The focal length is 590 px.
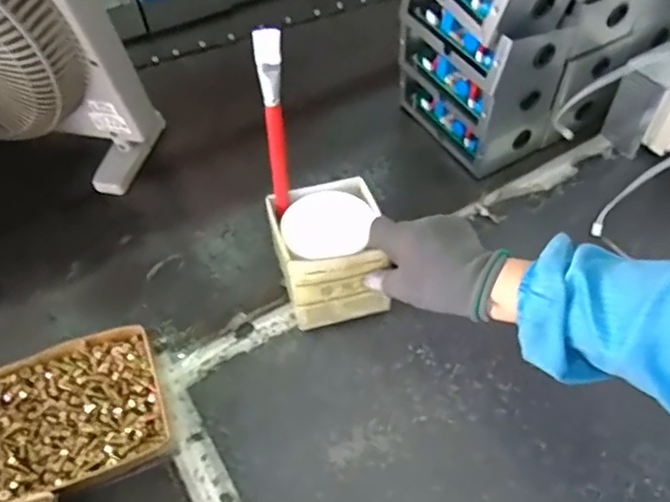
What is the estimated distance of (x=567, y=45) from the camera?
679 mm

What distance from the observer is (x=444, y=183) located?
0.765 metres

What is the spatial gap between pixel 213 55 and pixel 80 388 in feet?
2.120

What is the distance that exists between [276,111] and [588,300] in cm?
32.4

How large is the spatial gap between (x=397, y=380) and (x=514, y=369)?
4.85 inches

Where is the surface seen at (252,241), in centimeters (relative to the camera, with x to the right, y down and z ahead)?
(-10.3, -1.2, 73.4)

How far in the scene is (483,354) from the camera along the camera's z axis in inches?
24.78

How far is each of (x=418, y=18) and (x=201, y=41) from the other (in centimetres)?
43.6

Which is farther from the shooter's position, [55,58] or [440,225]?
[55,58]

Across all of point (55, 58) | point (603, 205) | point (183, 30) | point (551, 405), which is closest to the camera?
point (551, 405)

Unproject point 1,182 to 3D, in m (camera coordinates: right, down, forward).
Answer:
(-0.464, -0.096, 0.811)

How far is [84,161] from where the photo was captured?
2.694 ft

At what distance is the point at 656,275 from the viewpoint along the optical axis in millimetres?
441

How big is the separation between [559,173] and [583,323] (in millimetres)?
383

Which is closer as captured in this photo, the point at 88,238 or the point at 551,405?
the point at 551,405

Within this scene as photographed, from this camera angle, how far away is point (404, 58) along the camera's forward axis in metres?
0.810

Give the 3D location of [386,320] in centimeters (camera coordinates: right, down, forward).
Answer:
(5.7, 7.8, 65.3)

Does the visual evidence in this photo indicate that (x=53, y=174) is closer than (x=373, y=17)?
Yes

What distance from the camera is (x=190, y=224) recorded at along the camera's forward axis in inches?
29.89

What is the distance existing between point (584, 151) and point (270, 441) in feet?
1.846

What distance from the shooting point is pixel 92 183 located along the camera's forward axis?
2.622 feet

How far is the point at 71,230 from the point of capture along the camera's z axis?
75.7 cm

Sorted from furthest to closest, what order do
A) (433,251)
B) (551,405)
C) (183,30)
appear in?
(183,30) > (551,405) > (433,251)
